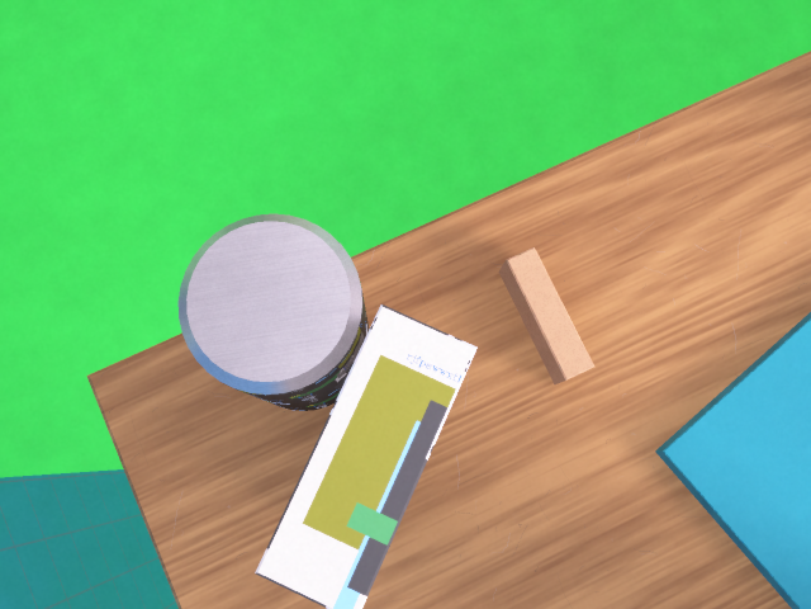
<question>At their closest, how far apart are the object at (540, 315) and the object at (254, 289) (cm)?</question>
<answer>roughly 7.3 cm</answer>
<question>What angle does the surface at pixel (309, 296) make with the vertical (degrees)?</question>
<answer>roughly 90°</answer>
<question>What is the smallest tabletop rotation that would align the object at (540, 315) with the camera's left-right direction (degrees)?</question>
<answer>roughly 65°</answer>
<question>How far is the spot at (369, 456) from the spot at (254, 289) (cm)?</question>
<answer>roughly 7.8 cm</answer>
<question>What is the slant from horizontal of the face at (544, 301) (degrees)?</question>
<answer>roughly 0°</answer>
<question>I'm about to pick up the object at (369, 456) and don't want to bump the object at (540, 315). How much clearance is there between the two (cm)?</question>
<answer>roughly 5.1 cm</answer>
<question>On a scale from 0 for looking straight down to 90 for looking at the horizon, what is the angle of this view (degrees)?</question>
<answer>roughly 11°</answer>
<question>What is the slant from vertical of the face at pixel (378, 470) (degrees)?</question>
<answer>roughly 90°</answer>
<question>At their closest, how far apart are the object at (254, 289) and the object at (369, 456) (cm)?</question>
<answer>roughly 0.7 cm</answer>
